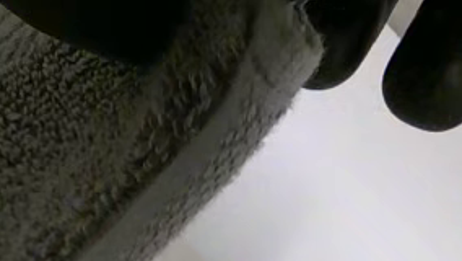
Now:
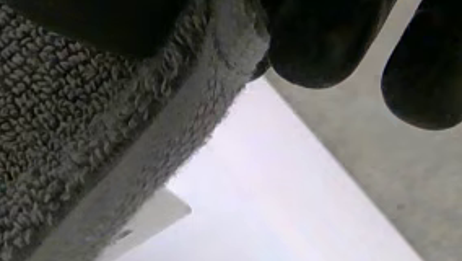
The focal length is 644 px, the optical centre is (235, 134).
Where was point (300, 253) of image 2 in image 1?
[418, 164]
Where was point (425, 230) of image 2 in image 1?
out of view
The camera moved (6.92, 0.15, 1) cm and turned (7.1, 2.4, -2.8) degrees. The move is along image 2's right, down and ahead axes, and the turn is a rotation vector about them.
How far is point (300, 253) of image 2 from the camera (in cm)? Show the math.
Same point in image 1: (418, 164)
Lens distortion: small
Corrected for the turn = (418, 164) rotated by (-7.1, -2.4, 2.8) degrees = (388, 252)
Parallax in x = 388 - 300 = 88 px
Pixels from centre = 388 - 235 = 153 px
Depth = (focal length × move right - pixels from centre × move ahead) / parallax = (644 × 6.92 - 153 × 1) / 88 = (4456.48 - 153) / 88 = 4303.48 / 88 = 48.9 cm
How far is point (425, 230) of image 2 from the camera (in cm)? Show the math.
Same point in image 1: out of view, so can't triangulate
Depth ≈ 61.1 cm
